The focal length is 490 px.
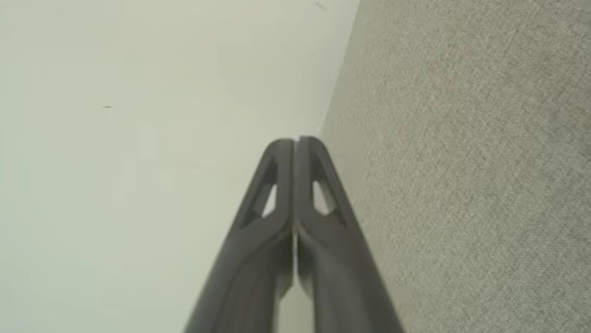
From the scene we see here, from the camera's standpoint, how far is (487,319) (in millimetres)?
204

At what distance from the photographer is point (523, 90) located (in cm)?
19.3

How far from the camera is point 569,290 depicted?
167 millimetres

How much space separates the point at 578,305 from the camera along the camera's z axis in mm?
162
